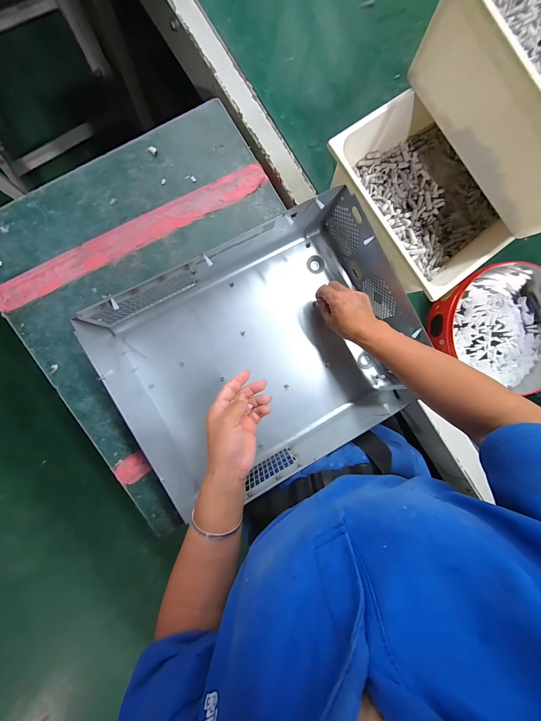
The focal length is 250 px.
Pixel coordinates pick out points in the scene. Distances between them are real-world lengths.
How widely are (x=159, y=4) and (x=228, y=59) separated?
0.533 ft

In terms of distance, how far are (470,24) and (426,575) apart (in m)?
0.542

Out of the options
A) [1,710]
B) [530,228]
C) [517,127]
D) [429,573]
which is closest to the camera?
[429,573]

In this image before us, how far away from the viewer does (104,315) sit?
0.342 metres

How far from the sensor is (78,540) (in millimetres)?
1170

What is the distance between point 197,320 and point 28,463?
119.7cm

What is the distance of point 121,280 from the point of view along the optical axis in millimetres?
425

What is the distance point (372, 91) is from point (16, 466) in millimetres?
1663

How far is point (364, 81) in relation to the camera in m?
0.476

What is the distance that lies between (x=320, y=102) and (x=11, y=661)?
2.232 meters

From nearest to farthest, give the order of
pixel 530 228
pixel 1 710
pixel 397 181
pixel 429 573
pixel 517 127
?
1. pixel 429 573
2. pixel 517 127
3. pixel 530 228
4. pixel 397 181
5. pixel 1 710

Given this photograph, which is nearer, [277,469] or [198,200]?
[277,469]

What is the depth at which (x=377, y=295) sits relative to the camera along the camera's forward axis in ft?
1.396

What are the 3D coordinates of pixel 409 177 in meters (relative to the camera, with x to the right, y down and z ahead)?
(0.257, -0.338, 0.468)

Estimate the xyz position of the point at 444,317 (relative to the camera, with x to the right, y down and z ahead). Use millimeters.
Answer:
(313, -77, 456)

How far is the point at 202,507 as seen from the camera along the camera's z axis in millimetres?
291

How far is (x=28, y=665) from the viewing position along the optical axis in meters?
1.107

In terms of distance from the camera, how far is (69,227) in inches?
16.30

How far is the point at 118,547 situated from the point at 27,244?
147.5cm

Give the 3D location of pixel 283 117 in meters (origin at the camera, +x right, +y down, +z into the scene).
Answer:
(0.023, -0.440, 0.458)

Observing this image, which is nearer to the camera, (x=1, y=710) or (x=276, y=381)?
(x=276, y=381)

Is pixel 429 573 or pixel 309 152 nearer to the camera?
pixel 429 573

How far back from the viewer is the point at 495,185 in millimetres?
360
